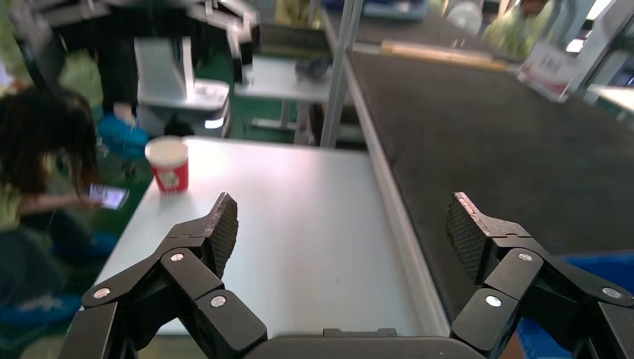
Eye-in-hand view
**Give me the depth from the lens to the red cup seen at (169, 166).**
64.6 cm

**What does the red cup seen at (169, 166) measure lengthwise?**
11.6 cm

